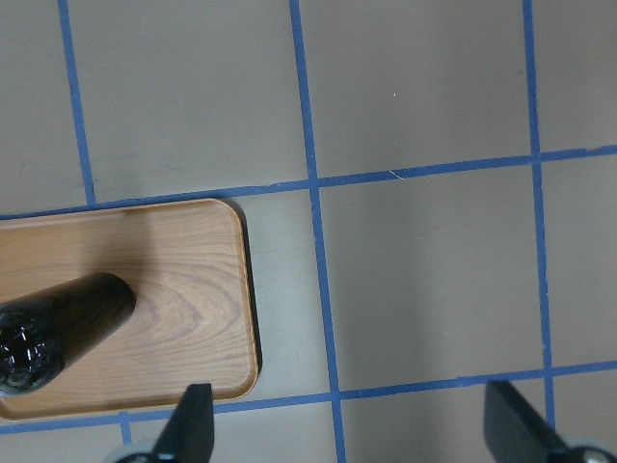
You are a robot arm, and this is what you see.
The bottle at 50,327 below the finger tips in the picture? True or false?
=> False
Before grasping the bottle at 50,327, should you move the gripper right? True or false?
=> False
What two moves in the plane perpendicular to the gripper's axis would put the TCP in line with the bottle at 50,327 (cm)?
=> Left: 21.7 cm / down: 3.7 cm
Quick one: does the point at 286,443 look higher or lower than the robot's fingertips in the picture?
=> Lower
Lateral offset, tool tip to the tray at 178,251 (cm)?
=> Left: 16.1 cm
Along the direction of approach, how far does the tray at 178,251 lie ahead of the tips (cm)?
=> ~33.3 cm
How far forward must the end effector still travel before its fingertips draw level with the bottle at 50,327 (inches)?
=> ~7.2 in
